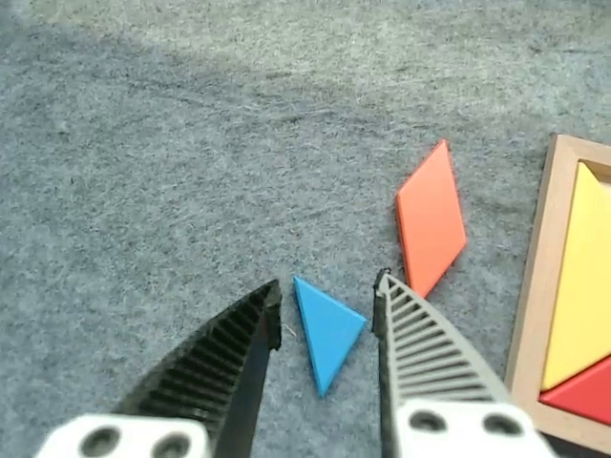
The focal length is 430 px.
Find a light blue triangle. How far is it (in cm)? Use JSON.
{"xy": [326, 329], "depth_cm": 16.7}
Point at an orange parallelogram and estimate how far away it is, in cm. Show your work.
Position in the image: (430, 218)
Endpoints: (397, 225), (461, 213)
Size in pixels = √((461 - 397)² + (225 - 213)²) = 65 px
True size ≈ 2.7 cm
Distance = focal length × true size / size in pixels = 430 × 2.7 / 65 = 17.9 cm
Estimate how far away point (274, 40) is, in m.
0.218
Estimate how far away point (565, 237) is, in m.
0.175
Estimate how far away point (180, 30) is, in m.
0.223
